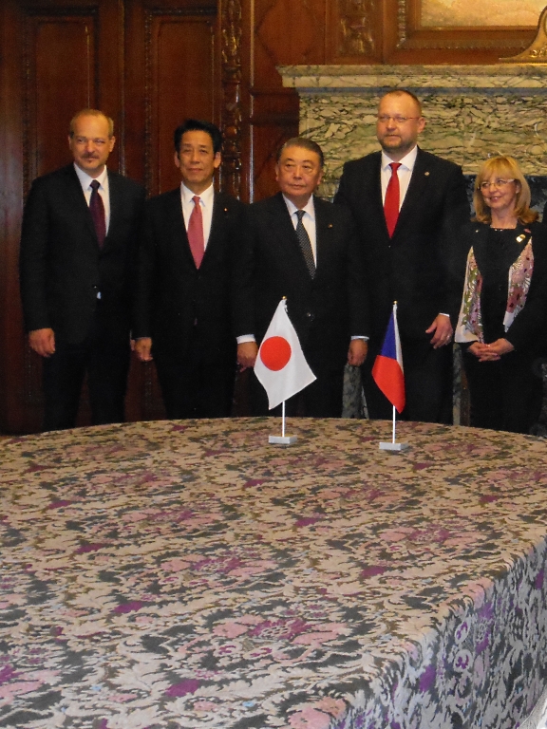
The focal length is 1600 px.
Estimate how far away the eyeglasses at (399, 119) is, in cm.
697.9
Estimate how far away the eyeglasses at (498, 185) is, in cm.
689.9
